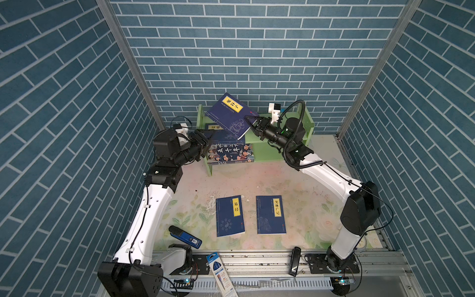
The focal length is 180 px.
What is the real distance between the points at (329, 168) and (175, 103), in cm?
93.0
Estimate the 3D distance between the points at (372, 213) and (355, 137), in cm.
75.1
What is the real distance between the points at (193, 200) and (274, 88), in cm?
74.8
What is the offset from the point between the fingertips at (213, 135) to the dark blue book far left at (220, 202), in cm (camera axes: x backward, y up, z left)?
-22.8, -32.2, 0.3
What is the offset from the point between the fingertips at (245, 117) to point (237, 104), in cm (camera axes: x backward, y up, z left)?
-2.6, 6.1, 3.2
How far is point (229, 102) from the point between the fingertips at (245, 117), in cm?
10.1
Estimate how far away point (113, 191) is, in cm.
77.7
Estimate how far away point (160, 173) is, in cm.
50.1
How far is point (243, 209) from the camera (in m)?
0.903
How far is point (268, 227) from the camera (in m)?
0.843
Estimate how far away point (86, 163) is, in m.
0.646
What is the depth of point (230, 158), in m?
0.928
